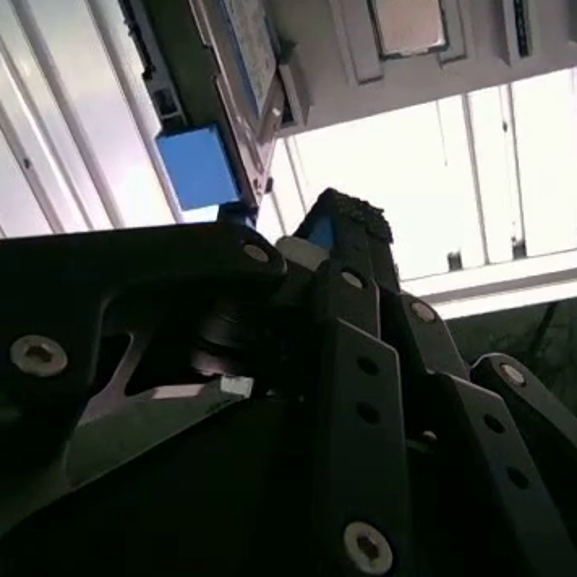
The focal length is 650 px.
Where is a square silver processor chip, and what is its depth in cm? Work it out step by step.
Position in the image: (407, 12)
Edge pixels: (377, 24), (441, 14)
Span in pixels = √((441 - 377)² + (24 - 14)²) = 65 px
True span ≈ 3.1 cm
Depth = focal length × true span / span in pixels = 650 × 3.1 / 65 = 31.0 cm
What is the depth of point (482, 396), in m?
0.101
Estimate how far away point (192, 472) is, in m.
0.073
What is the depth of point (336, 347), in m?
0.093
